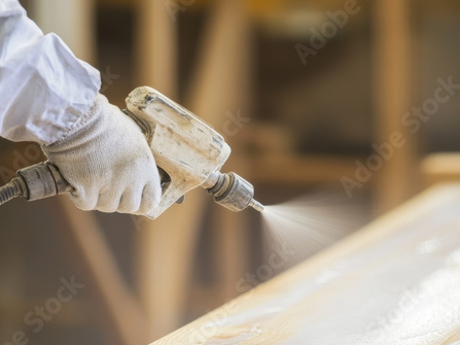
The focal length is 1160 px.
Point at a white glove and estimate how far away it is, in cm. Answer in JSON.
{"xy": [107, 162], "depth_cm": 107.2}
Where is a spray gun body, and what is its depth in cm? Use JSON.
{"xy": [170, 152], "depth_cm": 109.8}
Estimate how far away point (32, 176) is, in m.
1.054
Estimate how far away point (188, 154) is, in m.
1.106
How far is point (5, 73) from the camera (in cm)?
99.8
